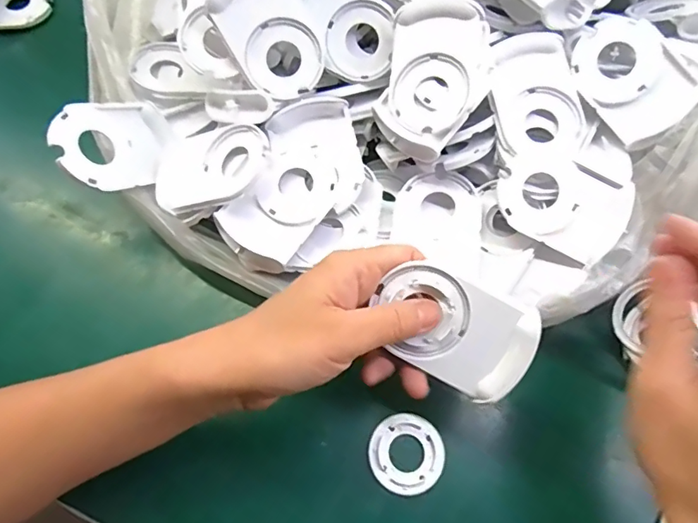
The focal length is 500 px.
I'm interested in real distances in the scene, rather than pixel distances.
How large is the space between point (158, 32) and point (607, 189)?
13.93 inches

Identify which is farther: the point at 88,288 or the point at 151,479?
the point at 88,288

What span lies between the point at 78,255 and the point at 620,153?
374 millimetres

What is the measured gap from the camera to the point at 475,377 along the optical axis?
26.1cm

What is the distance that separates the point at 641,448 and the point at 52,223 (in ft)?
1.26

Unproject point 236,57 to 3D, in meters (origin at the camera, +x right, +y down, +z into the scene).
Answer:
(-0.076, -0.137, 0.334)

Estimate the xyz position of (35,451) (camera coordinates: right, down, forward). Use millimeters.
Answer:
(-147, 89, 236)

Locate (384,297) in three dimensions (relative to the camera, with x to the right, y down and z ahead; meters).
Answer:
(0.019, 0.019, 0.261)

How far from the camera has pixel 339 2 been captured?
0.34 m

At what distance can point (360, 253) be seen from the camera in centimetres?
25.3

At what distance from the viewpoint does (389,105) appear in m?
0.34

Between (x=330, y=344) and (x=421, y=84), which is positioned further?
(x=421, y=84)

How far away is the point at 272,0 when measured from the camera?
1.082 feet

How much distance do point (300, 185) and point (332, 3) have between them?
0.13 meters

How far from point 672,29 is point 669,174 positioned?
0.14 m

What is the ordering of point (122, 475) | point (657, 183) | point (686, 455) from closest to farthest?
point (686, 455), point (122, 475), point (657, 183)

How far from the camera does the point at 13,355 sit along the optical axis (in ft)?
1.04

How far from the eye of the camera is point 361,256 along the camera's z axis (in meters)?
0.25

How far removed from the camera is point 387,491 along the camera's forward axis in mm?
289

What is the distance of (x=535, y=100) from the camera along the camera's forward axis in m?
0.33

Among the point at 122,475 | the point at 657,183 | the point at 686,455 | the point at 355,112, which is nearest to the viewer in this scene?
the point at 686,455

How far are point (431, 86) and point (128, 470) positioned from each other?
0.963 feet
